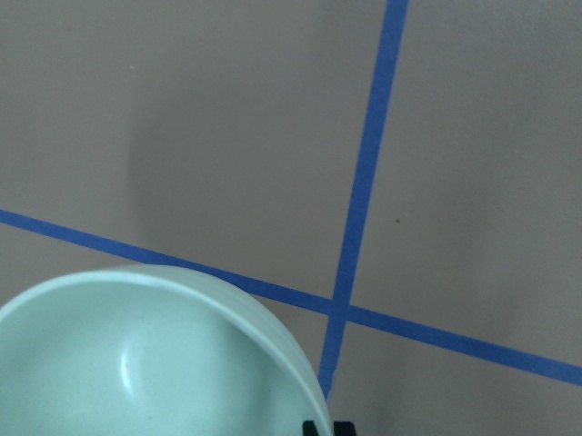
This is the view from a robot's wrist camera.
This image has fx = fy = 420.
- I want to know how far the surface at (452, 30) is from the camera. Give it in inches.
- 7.5 inches
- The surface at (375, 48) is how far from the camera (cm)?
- 20.3 centimeters
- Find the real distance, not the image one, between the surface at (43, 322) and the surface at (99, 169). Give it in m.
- 0.121 meters
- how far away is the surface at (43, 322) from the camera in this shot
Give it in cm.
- 17.0 centimeters
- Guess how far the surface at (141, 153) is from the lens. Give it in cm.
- 25.2 centimeters
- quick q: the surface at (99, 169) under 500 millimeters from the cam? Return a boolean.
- True
